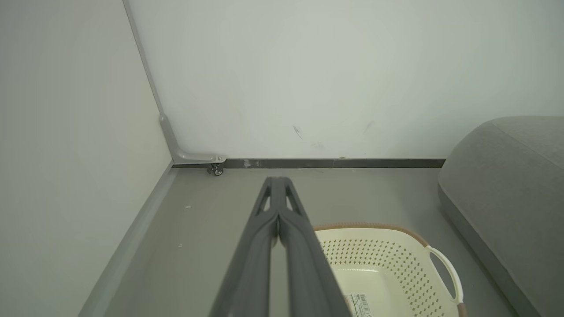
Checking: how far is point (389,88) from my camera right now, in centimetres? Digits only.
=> 72.9
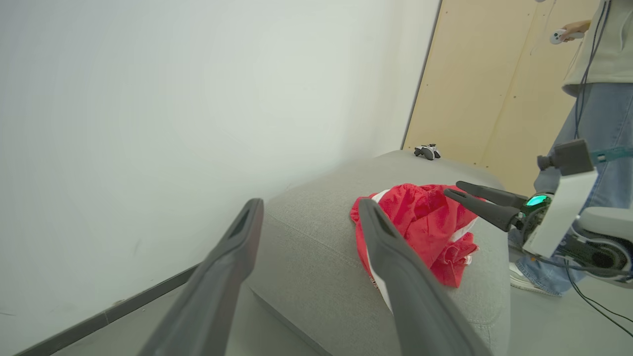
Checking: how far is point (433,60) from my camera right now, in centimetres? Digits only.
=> 174.8
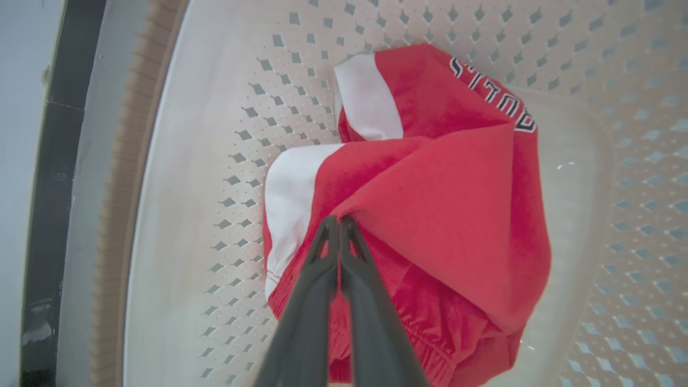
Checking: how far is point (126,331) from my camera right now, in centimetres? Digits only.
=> 11.5
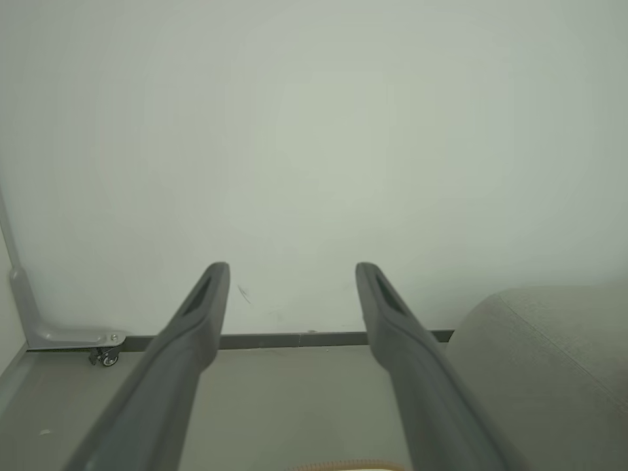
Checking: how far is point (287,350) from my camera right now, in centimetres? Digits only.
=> 88.1
